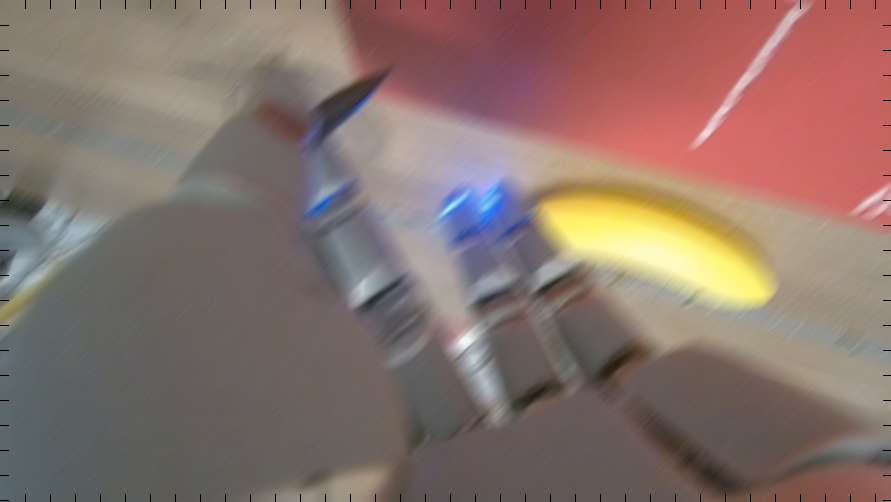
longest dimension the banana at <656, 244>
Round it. 0.14 m or so.
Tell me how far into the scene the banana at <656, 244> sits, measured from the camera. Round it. The depth is 0.26 m.
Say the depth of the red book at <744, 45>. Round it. Roughly 0.14 m from the viewpoint.
